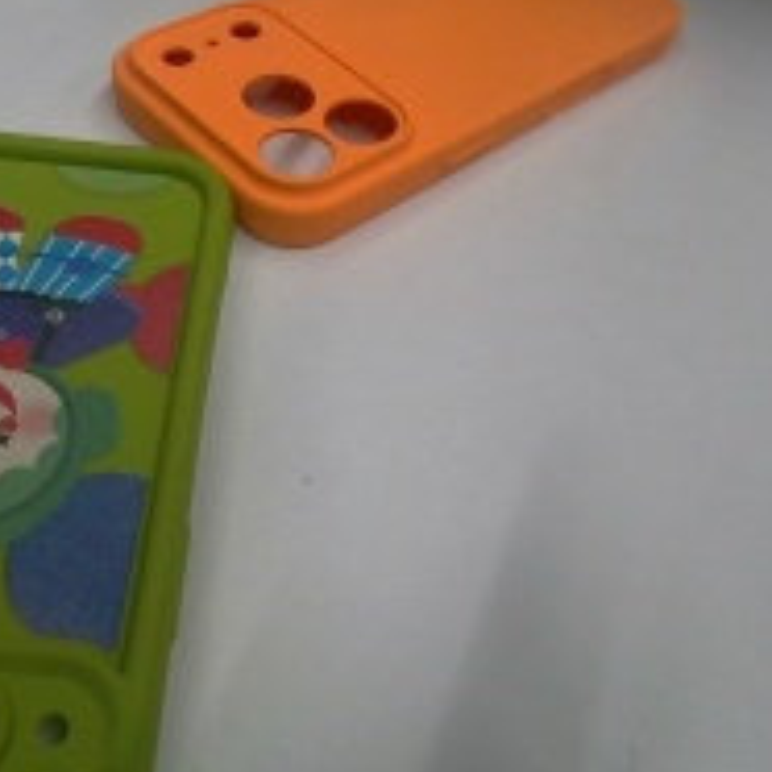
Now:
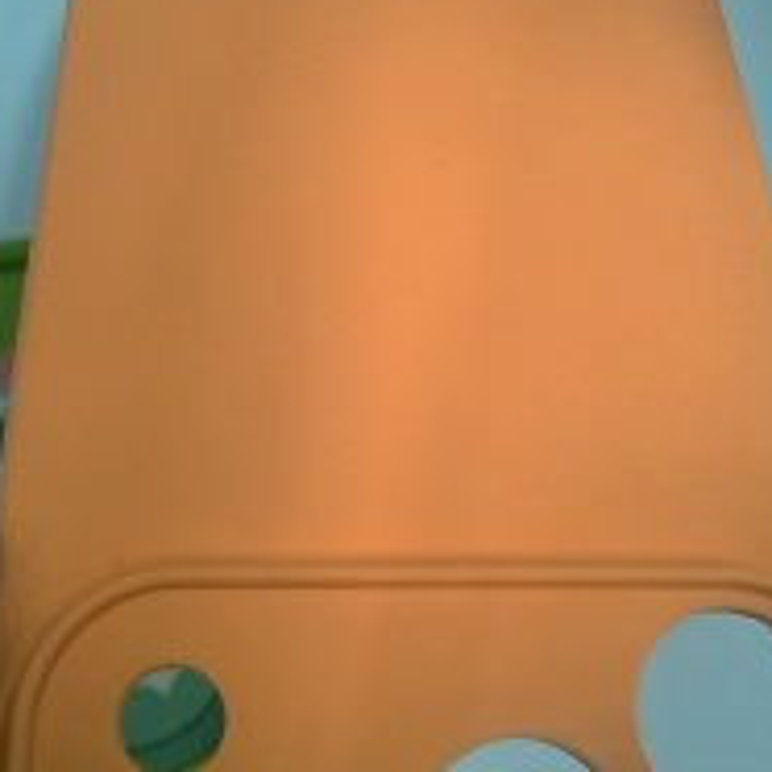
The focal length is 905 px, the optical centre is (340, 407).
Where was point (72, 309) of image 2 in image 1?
out of view
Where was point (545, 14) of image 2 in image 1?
out of view
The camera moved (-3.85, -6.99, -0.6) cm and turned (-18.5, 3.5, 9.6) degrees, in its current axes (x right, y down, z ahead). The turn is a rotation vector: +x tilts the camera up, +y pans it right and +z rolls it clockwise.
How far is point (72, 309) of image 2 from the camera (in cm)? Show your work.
Match in image 1: out of view, so can't triangulate
Estimated depth: about 7.6 cm
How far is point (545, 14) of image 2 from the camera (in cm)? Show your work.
Match in image 1: out of view, so can't triangulate
Estimated depth: about 9.5 cm
